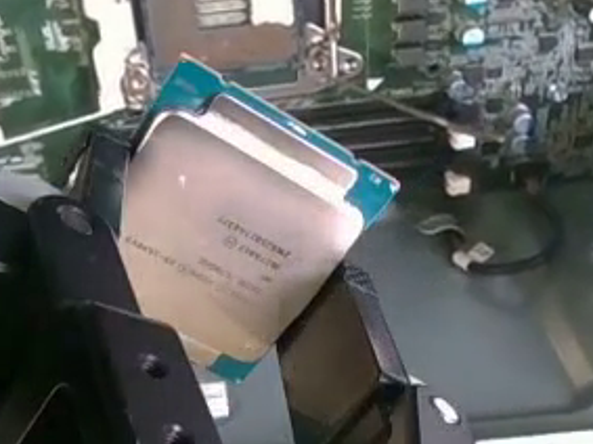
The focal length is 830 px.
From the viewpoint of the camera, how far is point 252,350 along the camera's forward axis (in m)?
0.15

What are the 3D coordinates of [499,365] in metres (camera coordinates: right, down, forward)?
(0.066, 0.048, 0.281)

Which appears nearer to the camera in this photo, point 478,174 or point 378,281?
point 378,281

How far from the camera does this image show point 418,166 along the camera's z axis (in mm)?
354

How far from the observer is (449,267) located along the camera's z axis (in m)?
0.33

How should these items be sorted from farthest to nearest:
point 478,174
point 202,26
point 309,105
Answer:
point 478,174 → point 309,105 → point 202,26

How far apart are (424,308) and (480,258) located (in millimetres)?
33

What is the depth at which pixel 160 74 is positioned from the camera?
31.7 cm

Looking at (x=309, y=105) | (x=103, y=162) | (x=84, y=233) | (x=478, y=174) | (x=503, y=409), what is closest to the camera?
(x=84, y=233)

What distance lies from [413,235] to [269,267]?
8.32 inches

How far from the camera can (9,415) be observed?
94mm

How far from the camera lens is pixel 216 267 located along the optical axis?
142mm

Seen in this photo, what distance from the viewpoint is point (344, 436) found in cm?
13.0

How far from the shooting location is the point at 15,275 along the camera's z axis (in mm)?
105

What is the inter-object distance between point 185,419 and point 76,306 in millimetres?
21

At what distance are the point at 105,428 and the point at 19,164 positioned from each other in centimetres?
27.9

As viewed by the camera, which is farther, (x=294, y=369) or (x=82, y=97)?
(x=82, y=97)

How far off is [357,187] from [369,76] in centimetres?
19.4

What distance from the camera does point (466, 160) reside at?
342 mm

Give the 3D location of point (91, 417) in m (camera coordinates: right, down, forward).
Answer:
(-0.020, 0.019, 0.079)

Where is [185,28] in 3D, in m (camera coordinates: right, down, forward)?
(-0.042, -0.072, 0.309)

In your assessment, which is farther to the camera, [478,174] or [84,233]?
[478,174]

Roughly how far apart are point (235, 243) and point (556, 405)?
160mm
